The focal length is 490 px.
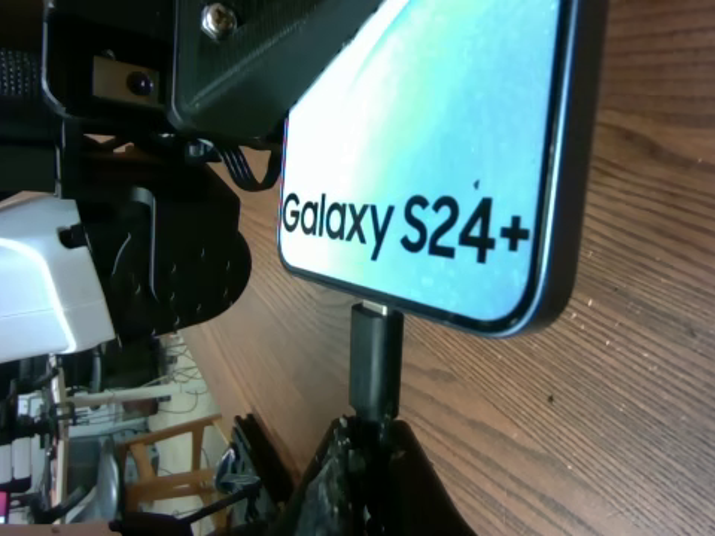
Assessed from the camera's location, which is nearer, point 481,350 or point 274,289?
point 481,350

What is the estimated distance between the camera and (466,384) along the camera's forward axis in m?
0.284

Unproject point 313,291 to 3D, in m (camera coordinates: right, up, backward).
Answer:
(-0.039, -0.021, -0.437)

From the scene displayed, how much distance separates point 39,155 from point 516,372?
23.6 cm

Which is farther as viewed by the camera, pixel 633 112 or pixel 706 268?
pixel 633 112

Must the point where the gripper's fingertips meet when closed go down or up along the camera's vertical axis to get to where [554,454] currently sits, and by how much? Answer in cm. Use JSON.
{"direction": "down", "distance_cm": 5.9}

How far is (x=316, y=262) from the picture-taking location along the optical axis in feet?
0.332

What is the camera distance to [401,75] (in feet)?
0.259

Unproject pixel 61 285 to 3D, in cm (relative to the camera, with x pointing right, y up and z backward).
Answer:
(-11.7, -0.7, -19.8)

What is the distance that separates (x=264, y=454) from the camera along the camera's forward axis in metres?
0.502

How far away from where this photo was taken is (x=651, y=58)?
20.2 cm

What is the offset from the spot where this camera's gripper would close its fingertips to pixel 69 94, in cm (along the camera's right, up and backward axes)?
(-7.1, 7.4, -1.9)

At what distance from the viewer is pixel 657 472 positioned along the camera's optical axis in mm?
195

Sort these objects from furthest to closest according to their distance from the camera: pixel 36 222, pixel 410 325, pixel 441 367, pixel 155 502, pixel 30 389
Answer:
1. pixel 30 389
2. pixel 155 502
3. pixel 410 325
4. pixel 441 367
5. pixel 36 222

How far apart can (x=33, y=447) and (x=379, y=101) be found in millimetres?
2576

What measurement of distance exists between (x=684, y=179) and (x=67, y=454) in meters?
2.520

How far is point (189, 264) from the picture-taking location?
0.702ft

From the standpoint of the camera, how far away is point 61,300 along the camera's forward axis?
0.199 m

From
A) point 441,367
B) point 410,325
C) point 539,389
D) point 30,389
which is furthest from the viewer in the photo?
point 30,389

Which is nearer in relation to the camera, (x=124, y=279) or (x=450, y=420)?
(x=124, y=279)

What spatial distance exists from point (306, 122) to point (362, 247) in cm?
3.5

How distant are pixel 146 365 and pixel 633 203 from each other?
3.468 meters

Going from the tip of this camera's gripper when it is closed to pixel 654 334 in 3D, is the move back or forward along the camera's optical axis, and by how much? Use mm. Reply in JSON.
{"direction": "forward", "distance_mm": 103}

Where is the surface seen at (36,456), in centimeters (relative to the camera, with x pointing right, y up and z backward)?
(-135.8, -79.9, -211.1)

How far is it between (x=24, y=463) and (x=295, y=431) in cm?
220.9

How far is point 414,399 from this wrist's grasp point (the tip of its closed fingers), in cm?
23.4

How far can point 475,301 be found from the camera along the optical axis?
0.216 ft
